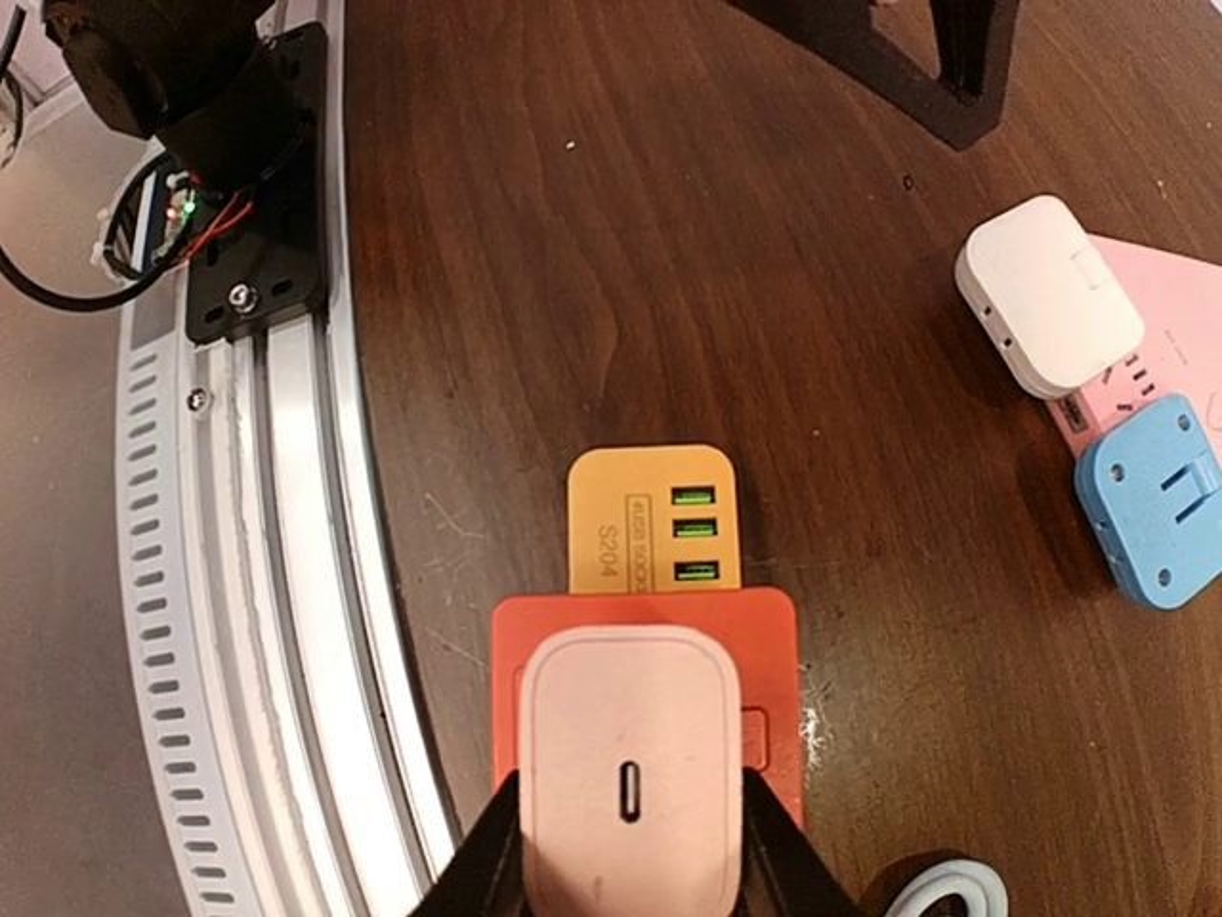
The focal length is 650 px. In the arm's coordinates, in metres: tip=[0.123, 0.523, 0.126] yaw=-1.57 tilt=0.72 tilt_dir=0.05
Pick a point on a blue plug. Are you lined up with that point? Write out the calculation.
Blue plug: at (1148, 482)
Spot straight below the gripper: (630, 801)
Offset right in the image ~ 0.171 m
Offset up in the image ~ 0.062 m
Image right, in the arm's axes = (cos(yaw), sin(yaw)) = (cos(-1.57), sin(-1.57)) = (0.001, -1.000)
Image up, in the arm's axes = (-sin(yaw), cos(yaw)) = (1.000, 0.001)
Move = offset right * image right + offset up * image up = 0.171 * (0.001, -1.000) + 0.062 * (1.000, 0.001) = (0.062, -0.171) m
Target = tip + move = (0.123, 0.523) + (0.062, -0.171) = (0.185, 0.352) m
Length of the move = sqrt(0.062**2 + (-0.171)**2) = 0.182 m
Lined up (within 0.02 m)? 0.182 >= 0.02, so no
